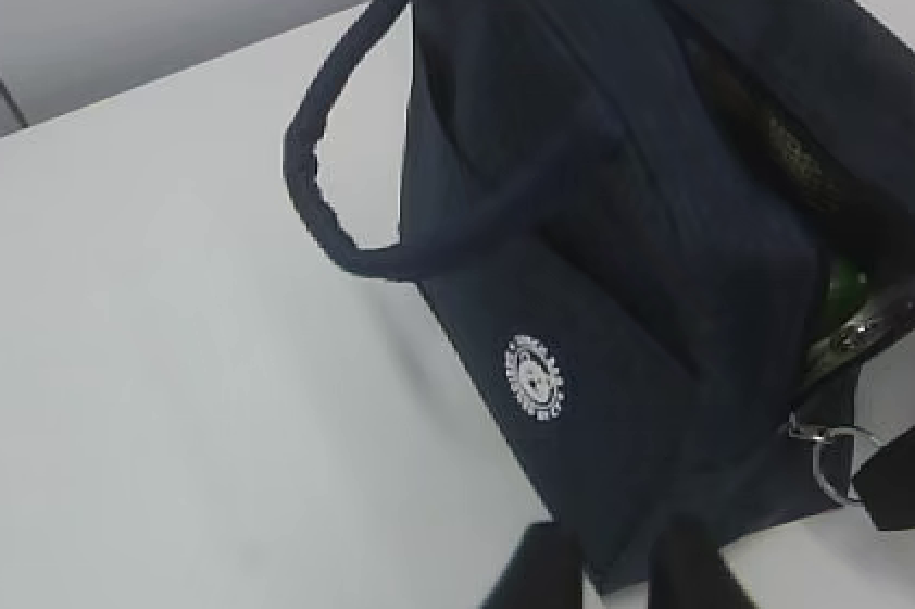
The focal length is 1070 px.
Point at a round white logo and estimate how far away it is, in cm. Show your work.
Position in the image: (535, 377)
Opposite edges: (518, 336), (551, 419)
Apparent span = √((551 - 518)² + (419 - 336)²) = 89 px
Real span ≈ 3.3 cm
Distance = focal length · real span / apparent span = 1070 · 3.3 / 89 = 39.7 cm
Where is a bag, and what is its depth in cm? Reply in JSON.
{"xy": [598, 264], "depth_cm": 33.5}
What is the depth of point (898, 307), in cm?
33.2
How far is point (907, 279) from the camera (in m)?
0.329
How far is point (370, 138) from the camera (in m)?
0.580
